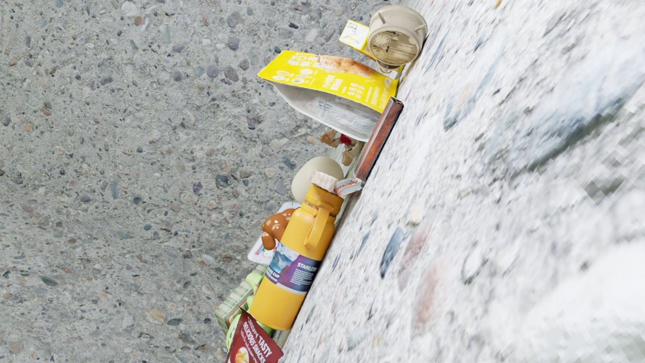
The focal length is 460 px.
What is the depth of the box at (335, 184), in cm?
74.4
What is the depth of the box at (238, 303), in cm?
115.3
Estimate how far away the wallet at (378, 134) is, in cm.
68.1
